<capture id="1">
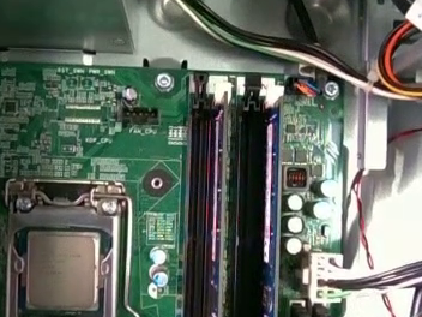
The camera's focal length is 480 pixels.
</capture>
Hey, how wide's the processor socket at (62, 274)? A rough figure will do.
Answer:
Maybe 3 centimeters.
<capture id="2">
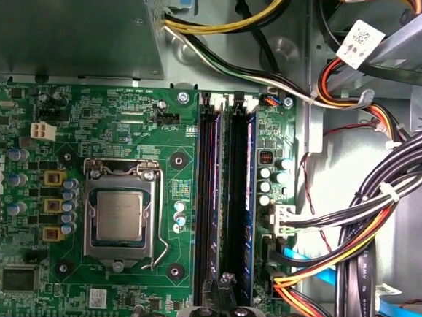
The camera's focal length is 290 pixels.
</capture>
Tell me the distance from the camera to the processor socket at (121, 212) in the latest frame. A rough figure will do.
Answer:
The processor socket at (121, 212) in the latest frame sits about 19 centimeters away.
